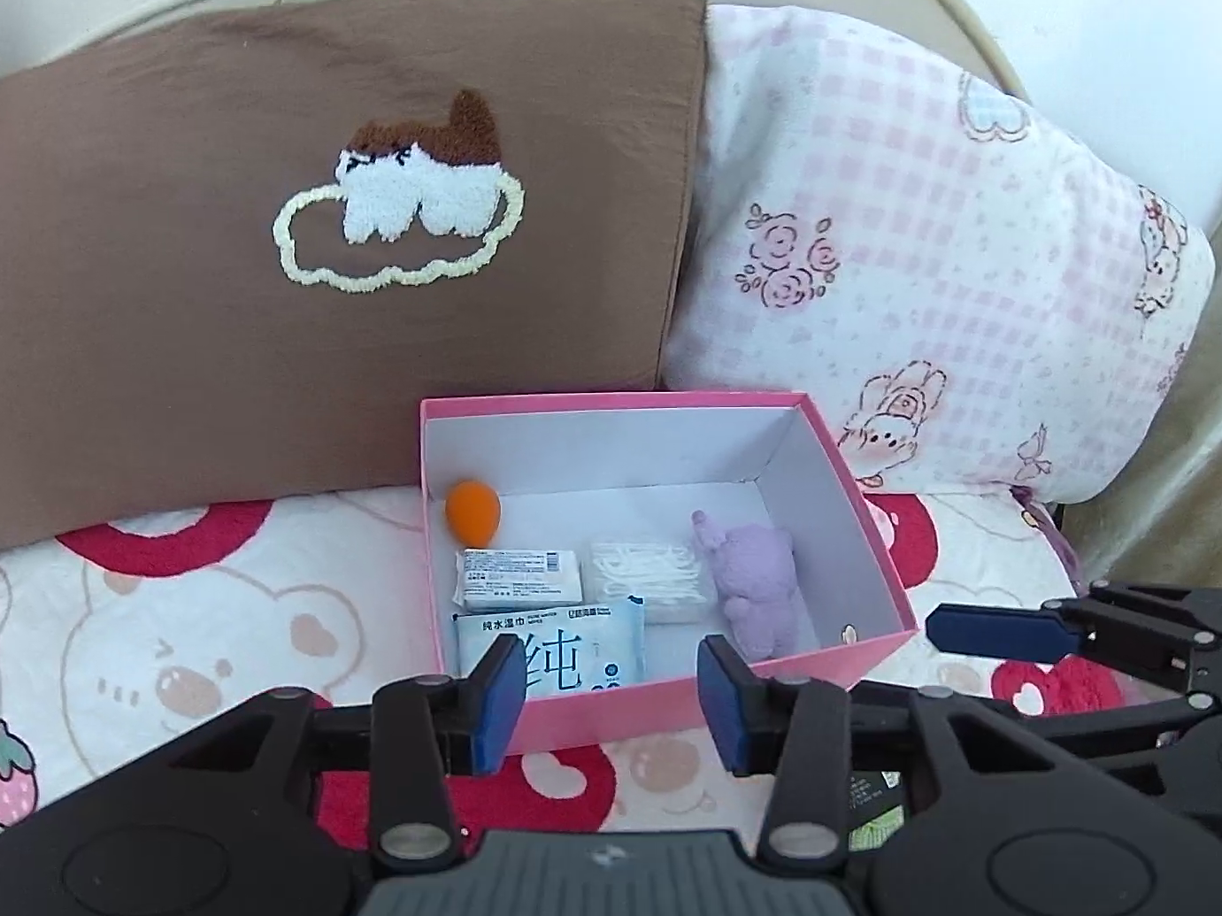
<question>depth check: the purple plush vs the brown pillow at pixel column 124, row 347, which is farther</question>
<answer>The purple plush</answer>
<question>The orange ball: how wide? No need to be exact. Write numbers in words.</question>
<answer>Four centimetres</answer>
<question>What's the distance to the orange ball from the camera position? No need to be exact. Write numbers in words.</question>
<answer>Forty-six centimetres</answer>
